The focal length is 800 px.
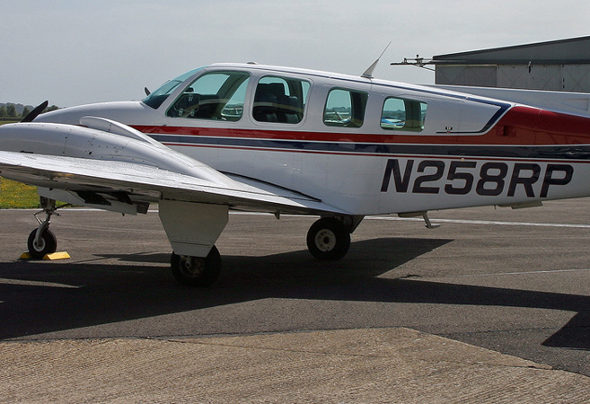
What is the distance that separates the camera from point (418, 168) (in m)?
11.1

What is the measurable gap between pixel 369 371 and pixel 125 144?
572cm

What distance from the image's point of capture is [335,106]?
37.5 feet

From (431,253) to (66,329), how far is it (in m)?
6.82

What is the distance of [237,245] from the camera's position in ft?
48.7

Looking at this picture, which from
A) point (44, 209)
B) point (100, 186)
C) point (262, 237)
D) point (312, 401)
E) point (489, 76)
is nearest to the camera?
point (312, 401)

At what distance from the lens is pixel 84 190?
11181mm

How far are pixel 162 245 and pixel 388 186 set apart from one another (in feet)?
17.2

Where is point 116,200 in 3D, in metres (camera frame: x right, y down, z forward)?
(-2.46, -0.03, 11.30)

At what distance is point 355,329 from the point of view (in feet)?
27.2

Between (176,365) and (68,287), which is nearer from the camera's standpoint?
(176,365)

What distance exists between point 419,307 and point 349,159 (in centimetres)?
280

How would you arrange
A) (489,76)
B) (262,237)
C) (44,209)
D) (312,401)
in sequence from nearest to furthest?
(312,401), (44,209), (262,237), (489,76)

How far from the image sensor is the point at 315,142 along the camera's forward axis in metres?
11.5

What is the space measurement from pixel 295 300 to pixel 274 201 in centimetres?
153

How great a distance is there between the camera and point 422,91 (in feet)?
36.8

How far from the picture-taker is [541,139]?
1046 cm

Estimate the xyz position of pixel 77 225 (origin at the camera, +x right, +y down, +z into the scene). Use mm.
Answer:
(-4608, 489, 17507)

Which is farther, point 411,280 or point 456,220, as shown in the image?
point 456,220

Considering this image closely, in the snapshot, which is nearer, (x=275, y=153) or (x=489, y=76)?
(x=275, y=153)

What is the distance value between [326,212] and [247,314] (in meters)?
2.61

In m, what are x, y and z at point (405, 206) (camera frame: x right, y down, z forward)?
(1.57, 0.07, 11.25)

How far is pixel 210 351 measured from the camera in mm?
7615
